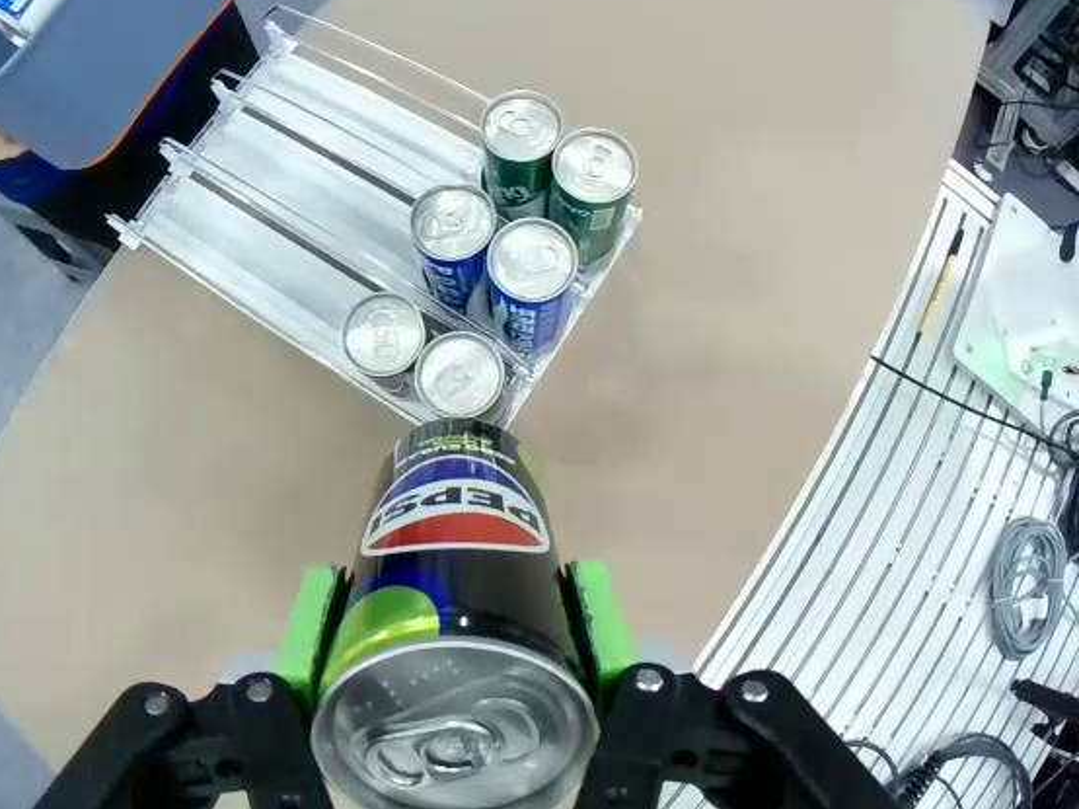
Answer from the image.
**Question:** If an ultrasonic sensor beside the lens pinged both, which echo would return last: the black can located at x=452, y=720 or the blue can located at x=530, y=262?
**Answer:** the blue can

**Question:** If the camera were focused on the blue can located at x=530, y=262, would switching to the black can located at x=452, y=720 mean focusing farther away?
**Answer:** no

